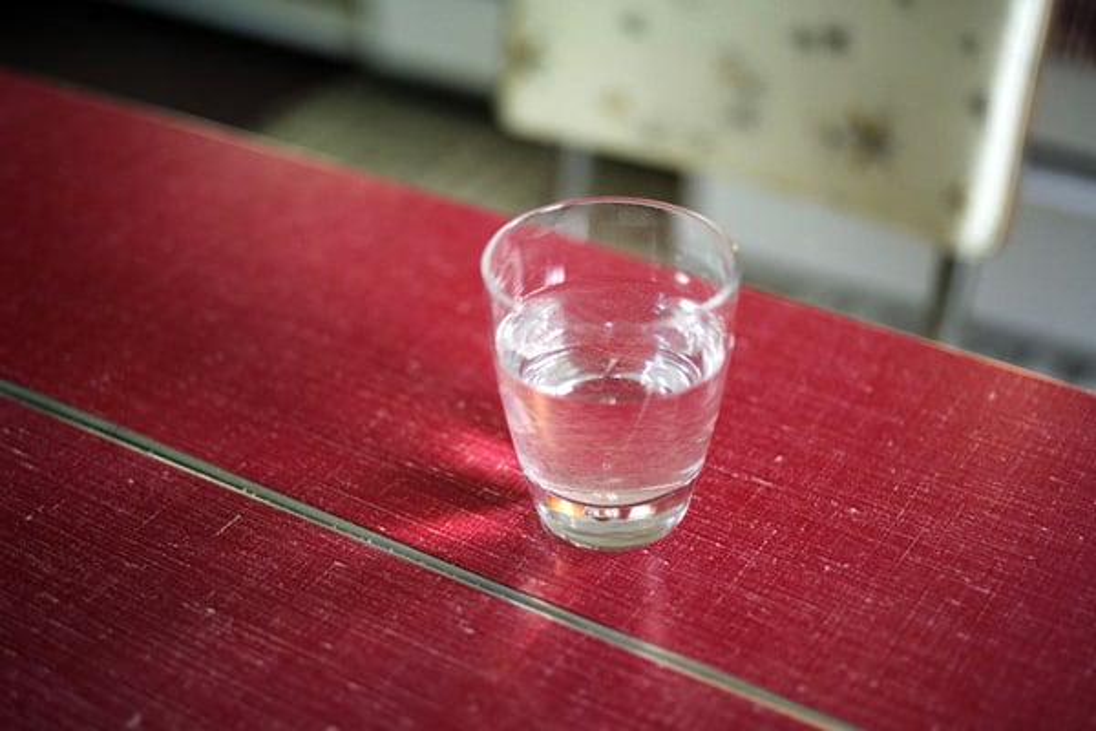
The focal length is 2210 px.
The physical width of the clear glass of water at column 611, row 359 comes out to 7.9 centimeters.
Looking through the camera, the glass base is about 73.9 centimeters away.
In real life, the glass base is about 4.8 centimeters long.
